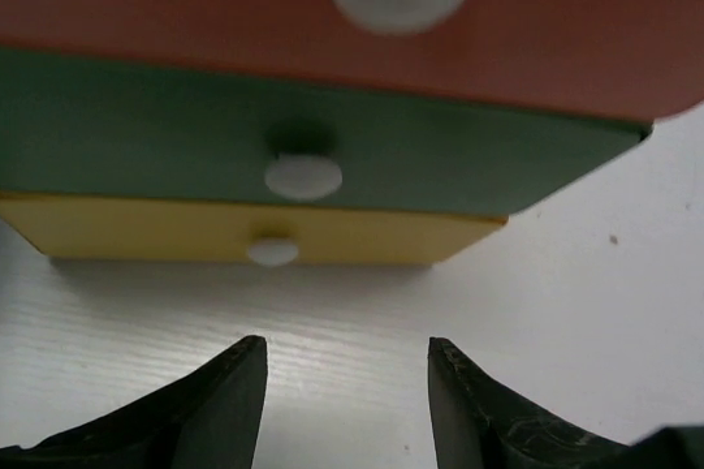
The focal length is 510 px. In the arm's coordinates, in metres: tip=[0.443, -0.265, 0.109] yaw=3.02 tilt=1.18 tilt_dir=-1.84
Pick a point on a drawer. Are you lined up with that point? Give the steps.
Drawer: at (68, 227)
Spot straight below the gripper: (282, 380)
Offset right in the image: about -0.088 m
Offset up in the image: about 0.046 m
Image right, in the arm's axes = (cos(yaw), sin(yaw)) = (cos(3.02), sin(3.02)) = (-0.993, 0.121)
Image up, in the arm's axes = (-sin(yaw), cos(yaw)) = (-0.121, -0.993)
Move = offset right * image right + offset up * image up = -0.088 * (-0.993, 0.121) + 0.046 * (-0.121, -0.993) = (0.082, -0.056) m
New position = tip + move = (0.443, -0.265) + (0.082, -0.056) = (0.525, -0.321) m
Length of the move = sqrt(0.082^2 + (-0.056)^2) = 0.099 m
Lined up (within 0.02 m)? 0.099 >= 0.02, so no
